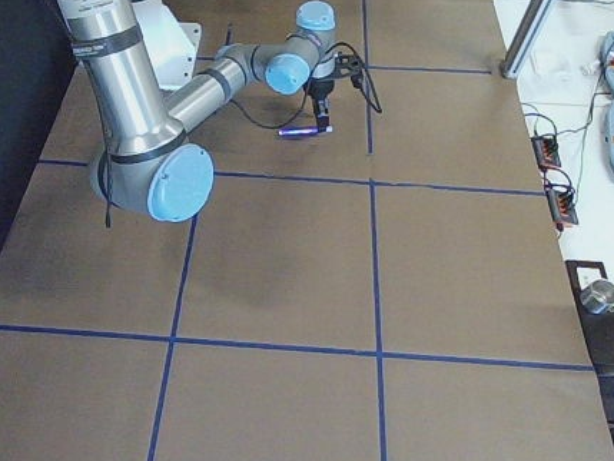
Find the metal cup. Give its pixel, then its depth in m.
(600, 295), 1.091 m
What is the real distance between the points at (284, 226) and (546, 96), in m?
0.932
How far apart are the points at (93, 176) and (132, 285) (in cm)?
34.1
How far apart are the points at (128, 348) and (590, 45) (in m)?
1.650
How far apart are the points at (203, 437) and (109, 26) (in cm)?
69.3
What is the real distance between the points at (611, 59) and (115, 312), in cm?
156.9
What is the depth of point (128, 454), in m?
0.908
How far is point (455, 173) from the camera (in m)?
1.256
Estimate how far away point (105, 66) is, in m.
0.681
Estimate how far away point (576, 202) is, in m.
1.293
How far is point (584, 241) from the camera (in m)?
1.267
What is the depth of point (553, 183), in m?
1.334
